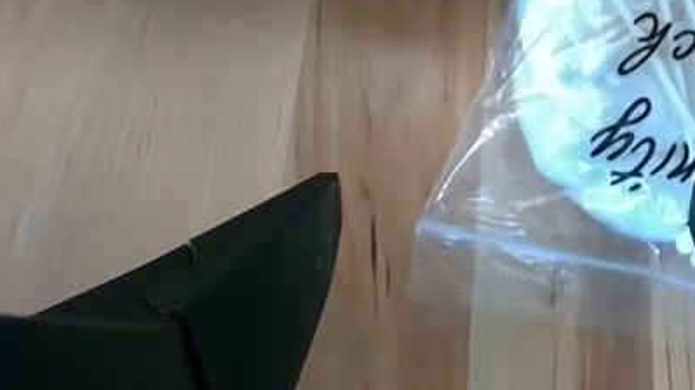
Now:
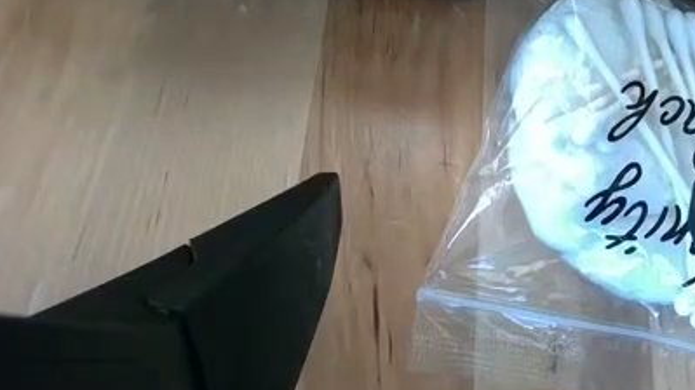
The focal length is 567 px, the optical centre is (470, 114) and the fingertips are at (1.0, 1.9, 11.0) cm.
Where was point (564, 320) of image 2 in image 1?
[564, 255]
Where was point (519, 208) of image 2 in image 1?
[523, 141]
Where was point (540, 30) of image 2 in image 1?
out of view
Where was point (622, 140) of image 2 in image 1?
[632, 74]
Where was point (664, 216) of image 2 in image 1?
[672, 153]
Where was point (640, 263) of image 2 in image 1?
[644, 200]
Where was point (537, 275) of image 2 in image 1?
[538, 210]
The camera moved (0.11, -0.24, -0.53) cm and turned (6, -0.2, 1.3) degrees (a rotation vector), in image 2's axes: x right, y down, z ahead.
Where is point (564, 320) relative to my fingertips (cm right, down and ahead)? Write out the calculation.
Same point in image 1: (564, 255)
Lens distortion: small
Without the rotation = (564, 255) rotated by (-6, 0.2, -1.3) degrees = (573, 318)
Disparity in x = 573 − 564 = 9 px, too small to triangulate
Depth by eye ≈ 12.5 cm
Right of the camera = (x − centre x) × depth ÷ focal length = (564 − 470) × 12.5 ÷ 567 = 2.1 cm
Down from the camera = (y − centre y) × depth ÷ focal length = (320 − 114) × 12.5 ÷ 567 = 4.5 cm
Offset = (right, down, depth) − fingertips = (2.1, 4.5, 12.5) − (1.0, 1.9, 11.0) = (1.1, 2.6, 1.5) cm
Between the fingers? no
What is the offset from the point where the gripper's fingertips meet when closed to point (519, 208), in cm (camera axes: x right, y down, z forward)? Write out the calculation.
Same point in image 1: (523, 141)
Lens distortion: small
Without the rotation = (523, 141) rotated by (-6, 0.2, -1.3) degrees = (527, 200)
Disparity in x = 527 − 519 = 8 px, too small to triangulate
Depth by eye ≈ 12.5 cm
Right of the camera = (x − centre x) × depth ÷ focal length = (519 − 470) × 12.5 ÷ 567 = 1.1 cm
Down from the camera = (y − centre y) × depth ÷ focal length = (208 − 114) × 12.5 ÷ 567 = 2.1 cm
Offset = (right, down, depth) − fingertips = (1.1, 2.1, 12.5) − (1.0, 1.9, 11.0) = (0.1, 0.2, 1.5) cm
Between the fingers? maybe
